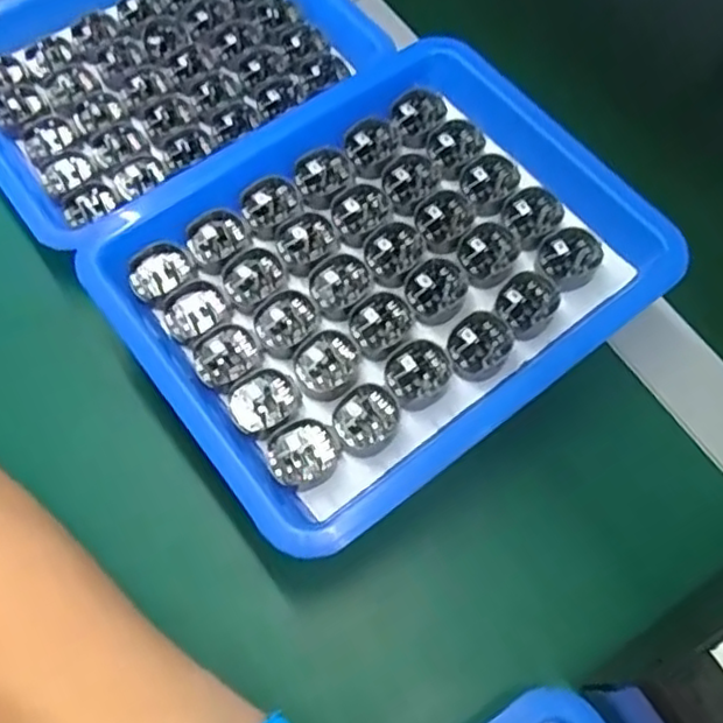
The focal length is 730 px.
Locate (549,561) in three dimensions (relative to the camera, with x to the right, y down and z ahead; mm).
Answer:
(82, 87, 316)

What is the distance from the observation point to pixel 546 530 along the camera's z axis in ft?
1.054

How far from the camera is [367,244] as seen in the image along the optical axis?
328 millimetres

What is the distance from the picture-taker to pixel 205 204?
32.6 centimetres

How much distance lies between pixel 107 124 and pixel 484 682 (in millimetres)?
335

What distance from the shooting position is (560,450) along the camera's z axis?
1.081 ft

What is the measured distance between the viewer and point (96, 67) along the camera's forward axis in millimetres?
415

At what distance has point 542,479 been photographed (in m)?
0.328

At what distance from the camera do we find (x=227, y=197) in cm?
33.0

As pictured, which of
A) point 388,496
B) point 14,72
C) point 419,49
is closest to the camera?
point 388,496

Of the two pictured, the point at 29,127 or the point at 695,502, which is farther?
the point at 29,127

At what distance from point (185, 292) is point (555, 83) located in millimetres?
1751

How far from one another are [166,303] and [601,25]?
5.724 feet

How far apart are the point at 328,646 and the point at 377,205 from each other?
19.5cm

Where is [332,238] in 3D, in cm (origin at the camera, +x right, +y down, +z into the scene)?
(-1.3, -5.5, 32.9)

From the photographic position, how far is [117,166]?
38.0 centimetres

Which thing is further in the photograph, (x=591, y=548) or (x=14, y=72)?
(x=14, y=72)

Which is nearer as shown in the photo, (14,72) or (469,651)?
(469,651)

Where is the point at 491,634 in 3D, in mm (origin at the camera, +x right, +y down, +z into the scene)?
(55, 115, 306)

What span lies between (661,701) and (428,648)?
0.349ft

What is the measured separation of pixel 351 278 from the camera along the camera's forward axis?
0.320 m

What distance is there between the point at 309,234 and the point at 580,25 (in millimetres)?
1701

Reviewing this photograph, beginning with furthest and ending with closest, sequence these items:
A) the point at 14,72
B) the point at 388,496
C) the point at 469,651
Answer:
the point at 14,72 → the point at 469,651 → the point at 388,496
